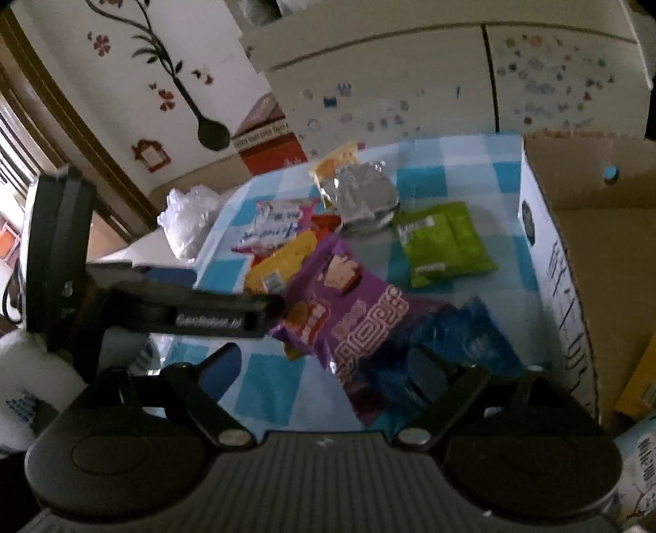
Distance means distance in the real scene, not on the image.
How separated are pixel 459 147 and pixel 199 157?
97.5 centimetres

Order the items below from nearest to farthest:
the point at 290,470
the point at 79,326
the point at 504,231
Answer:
the point at 290,470 → the point at 79,326 → the point at 504,231

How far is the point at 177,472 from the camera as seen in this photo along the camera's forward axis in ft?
0.139

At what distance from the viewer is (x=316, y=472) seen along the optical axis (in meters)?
0.047

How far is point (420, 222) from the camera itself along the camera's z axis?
9.90 inches

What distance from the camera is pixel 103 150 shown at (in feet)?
2.953

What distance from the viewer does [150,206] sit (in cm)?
114.2

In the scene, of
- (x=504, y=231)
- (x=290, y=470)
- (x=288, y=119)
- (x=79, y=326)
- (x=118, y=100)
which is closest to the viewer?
(x=290, y=470)

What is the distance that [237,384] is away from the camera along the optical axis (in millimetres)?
238

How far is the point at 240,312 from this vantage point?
5.91 inches

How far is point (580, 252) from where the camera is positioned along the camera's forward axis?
176mm

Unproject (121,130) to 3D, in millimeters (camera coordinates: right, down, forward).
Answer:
(-801, -573, 907)

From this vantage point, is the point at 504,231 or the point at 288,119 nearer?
the point at 504,231

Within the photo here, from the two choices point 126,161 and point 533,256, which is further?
point 126,161

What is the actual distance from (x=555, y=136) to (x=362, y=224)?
0.186 m

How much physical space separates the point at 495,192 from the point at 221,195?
102.2cm

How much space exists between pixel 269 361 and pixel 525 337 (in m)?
0.195

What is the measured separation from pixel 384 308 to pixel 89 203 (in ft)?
0.554

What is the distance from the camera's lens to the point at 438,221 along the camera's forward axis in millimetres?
244

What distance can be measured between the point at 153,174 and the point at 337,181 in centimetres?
112.3

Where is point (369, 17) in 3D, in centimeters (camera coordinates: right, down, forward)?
(4.7, -26.9, 23.0)

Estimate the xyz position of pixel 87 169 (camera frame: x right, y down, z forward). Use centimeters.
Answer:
(-94.9, -42.5, 89.7)

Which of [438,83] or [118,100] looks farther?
[118,100]
